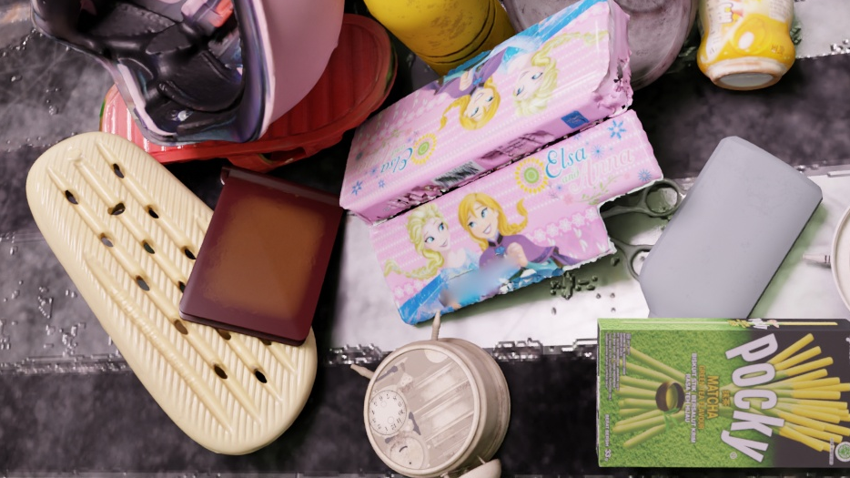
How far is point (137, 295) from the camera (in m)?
0.565
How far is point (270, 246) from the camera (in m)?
0.581
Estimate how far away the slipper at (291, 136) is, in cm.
63.9
